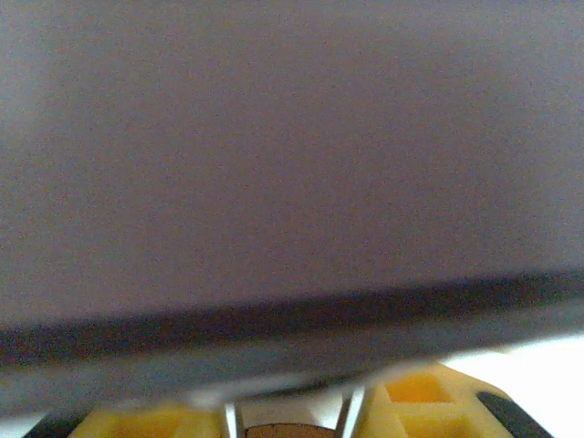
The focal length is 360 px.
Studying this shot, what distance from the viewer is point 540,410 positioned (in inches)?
4.40

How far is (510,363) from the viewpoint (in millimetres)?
110

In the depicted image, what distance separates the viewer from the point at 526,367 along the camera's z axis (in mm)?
111

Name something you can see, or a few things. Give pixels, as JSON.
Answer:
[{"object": "padlock", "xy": [287, 431]}]

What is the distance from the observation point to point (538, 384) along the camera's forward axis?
11.2 cm

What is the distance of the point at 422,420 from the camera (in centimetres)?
5.8
